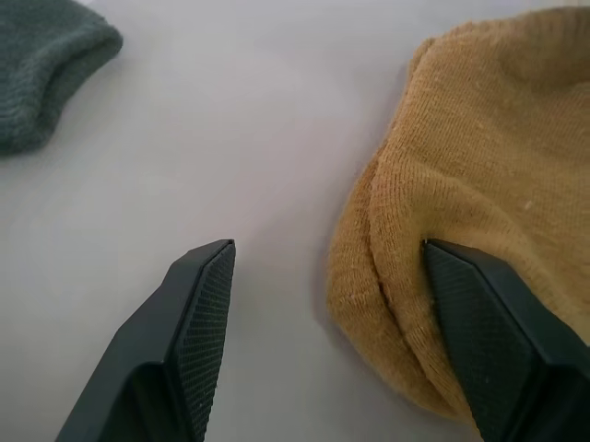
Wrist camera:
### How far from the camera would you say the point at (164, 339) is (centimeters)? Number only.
6.0

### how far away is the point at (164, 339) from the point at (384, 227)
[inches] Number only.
2.4

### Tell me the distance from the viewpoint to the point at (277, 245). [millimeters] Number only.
109

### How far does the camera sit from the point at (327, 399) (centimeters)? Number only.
8.8

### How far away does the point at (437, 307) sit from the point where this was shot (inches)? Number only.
3.7

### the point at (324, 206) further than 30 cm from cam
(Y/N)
N

